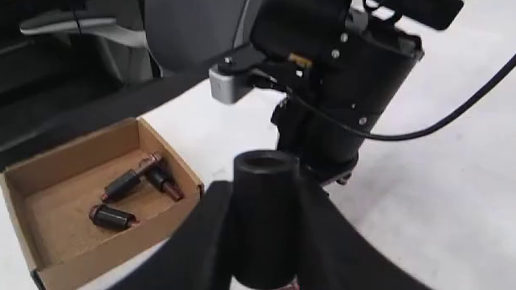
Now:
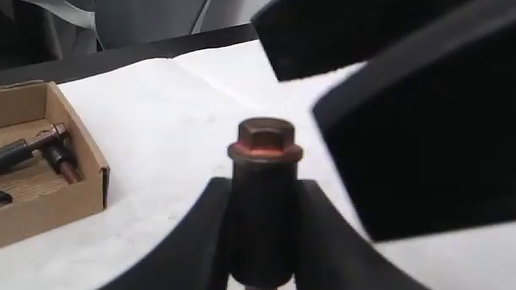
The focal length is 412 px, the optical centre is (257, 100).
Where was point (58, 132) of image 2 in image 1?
[156, 160]
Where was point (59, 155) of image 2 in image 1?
[161, 178]
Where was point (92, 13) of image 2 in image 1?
[143, 33]
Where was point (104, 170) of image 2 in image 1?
[200, 186]
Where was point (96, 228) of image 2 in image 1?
hidden
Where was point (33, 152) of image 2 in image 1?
[141, 178]
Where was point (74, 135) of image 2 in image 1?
[168, 160]
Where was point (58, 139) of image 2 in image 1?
[157, 165]
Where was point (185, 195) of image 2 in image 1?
hidden
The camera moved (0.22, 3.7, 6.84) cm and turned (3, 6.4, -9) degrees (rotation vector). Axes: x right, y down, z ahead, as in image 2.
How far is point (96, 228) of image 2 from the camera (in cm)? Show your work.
Match in image 1: hidden, so can't triangulate
Depth ~ 30.5 cm
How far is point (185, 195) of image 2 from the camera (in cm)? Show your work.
Match in image 1: hidden, so can't triangulate
Depth ~ 34.6 cm
